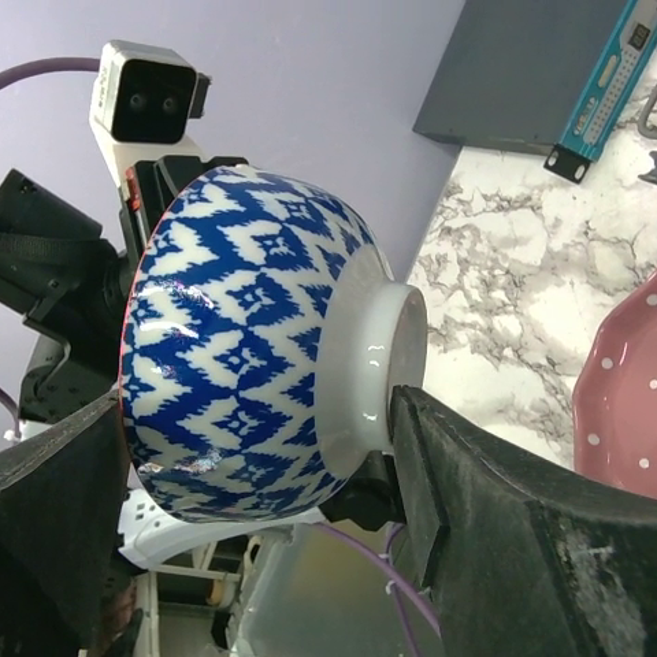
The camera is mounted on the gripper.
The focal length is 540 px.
1. Are the gripper fingertips closer than 67 centimetres to the pink dotted plate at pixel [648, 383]? Return a boolean.
True
2. How far is the fingertip position from the blue patterned bowl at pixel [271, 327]? Spell it out.
Three centimetres
